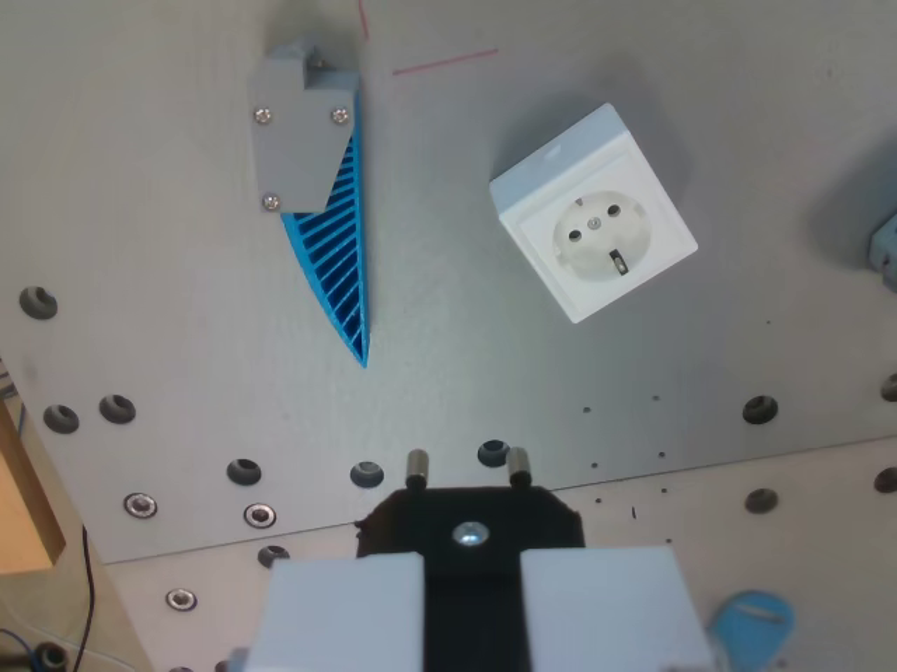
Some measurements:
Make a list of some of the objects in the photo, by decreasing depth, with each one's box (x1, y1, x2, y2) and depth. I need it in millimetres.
1. blue plastic object: [709, 591, 795, 672]; 522 mm
2. wooden block: [0, 409, 64, 574]; 483 mm
3. blue plastic object: [282, 115, 369, 367]; 368 mm
4. white power socket: [491, 104, 698, 323]; 354 mm

